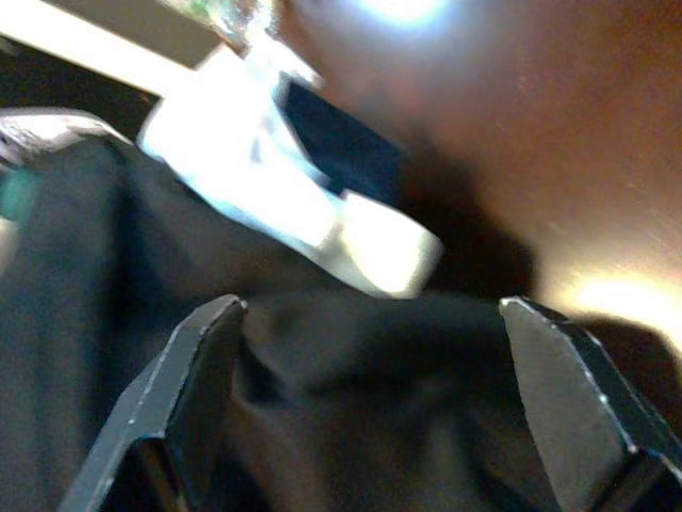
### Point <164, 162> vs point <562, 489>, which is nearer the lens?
It looks like point <562, 489> is nearer.

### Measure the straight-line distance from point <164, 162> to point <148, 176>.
roughly 0.4 inches

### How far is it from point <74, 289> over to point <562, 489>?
~5.4 inches

